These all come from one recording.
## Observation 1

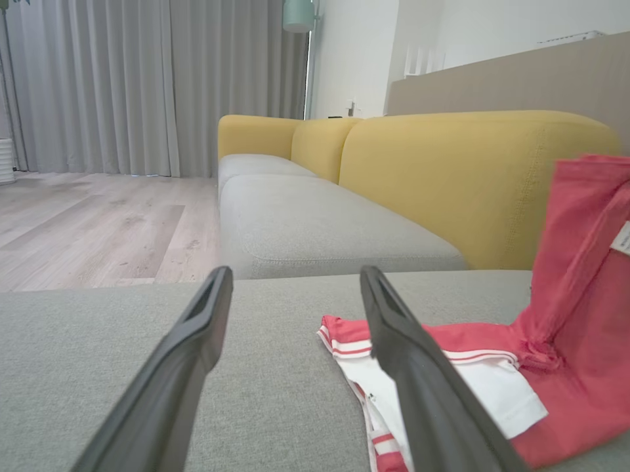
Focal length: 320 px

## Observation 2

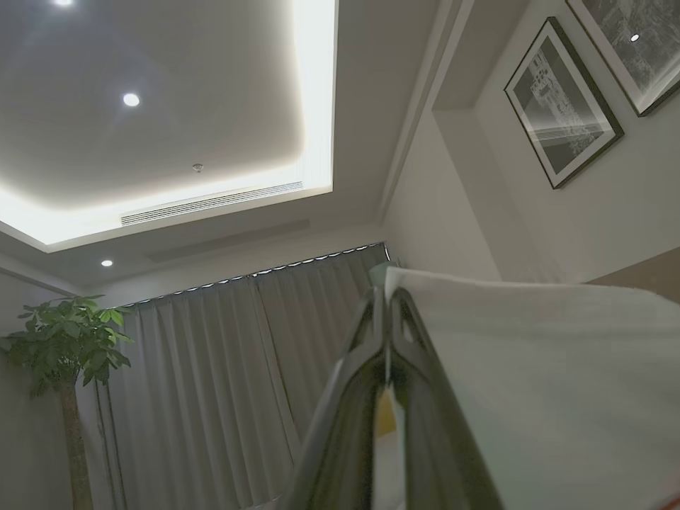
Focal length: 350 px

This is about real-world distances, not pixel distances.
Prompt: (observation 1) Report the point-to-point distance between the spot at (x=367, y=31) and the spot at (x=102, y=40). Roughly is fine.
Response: About 2.5 meters apart.

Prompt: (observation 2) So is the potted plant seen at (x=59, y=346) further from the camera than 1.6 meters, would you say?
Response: yep

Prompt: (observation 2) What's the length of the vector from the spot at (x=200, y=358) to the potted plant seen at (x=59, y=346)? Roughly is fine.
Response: They're about 1.1 meters apart.

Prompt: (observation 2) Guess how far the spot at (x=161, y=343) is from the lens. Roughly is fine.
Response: Somewhere near 3.4 meters.

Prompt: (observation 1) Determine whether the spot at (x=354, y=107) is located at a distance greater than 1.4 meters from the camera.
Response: yep

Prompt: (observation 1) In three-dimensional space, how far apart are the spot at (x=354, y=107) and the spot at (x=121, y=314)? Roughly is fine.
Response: 2.3 meters

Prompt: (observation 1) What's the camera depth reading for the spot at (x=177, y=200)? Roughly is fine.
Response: It's roughly 2.4 meters from the lens.

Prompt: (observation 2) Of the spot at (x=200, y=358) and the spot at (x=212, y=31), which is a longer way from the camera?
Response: That's the spot at (x=200, y=358).

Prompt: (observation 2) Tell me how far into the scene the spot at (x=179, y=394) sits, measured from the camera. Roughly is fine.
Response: 3.2 meters from the camera.

